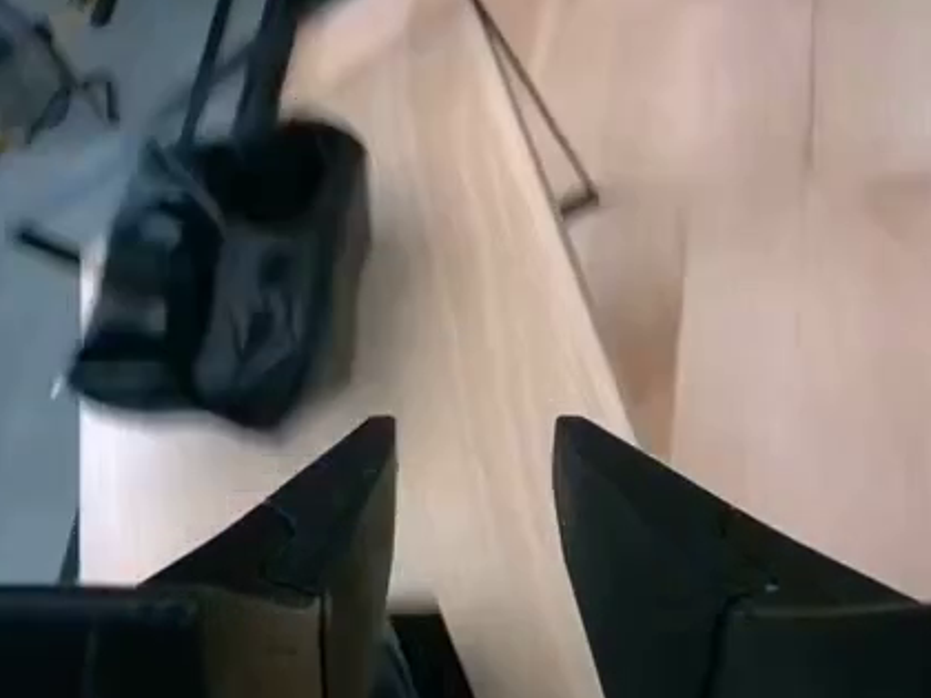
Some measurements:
Q1. Would you say the stacks at <227, 275> is left or right of the gripper?
A1. Left

Q2. How much reach is still needed along the approach axis to get level with the stacks at <227, 275>? (in cm)
A2. 11.0 centimeters

